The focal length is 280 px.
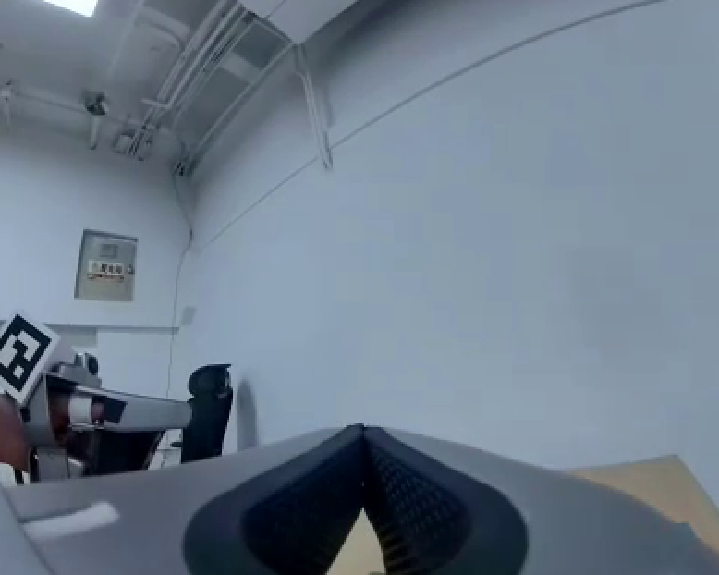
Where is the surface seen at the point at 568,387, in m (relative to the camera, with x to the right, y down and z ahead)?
(0.536, 0.253, 0.595)

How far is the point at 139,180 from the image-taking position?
1995mm

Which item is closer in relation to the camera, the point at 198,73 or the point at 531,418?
the point at 531,418

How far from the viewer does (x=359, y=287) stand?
1060 millimetres

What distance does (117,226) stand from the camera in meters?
1.822

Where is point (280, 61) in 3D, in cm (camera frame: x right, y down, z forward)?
(-51.4, -146.3, 150.9)

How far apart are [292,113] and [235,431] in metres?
1.968

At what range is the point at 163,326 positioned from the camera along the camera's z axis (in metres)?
1.989

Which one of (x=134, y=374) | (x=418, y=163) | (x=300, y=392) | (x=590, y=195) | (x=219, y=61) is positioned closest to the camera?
(x=590, y=195)

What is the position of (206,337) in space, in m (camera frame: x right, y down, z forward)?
(-1.123, 0.360, 1.886)

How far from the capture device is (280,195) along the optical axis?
1.471 metres

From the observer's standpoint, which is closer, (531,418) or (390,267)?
(531,418)

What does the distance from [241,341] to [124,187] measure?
5.754 feet

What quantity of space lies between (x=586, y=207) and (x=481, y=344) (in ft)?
1.568

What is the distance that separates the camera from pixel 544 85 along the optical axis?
27.04 inches

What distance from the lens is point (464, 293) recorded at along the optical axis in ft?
2.646

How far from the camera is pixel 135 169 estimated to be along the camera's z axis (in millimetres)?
1974

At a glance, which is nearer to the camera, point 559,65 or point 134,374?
point 559,65

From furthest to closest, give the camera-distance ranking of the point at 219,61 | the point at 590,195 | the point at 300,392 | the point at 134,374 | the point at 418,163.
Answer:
the point at 134,374 > the point at 219,61 > the point at 300,392 > the point at 418,163 > the point at 590,195

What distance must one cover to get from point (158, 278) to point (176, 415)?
236.4cm

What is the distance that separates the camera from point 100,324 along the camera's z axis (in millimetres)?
1620

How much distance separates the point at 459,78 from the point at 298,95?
1.036m

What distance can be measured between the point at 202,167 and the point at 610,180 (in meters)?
2.845
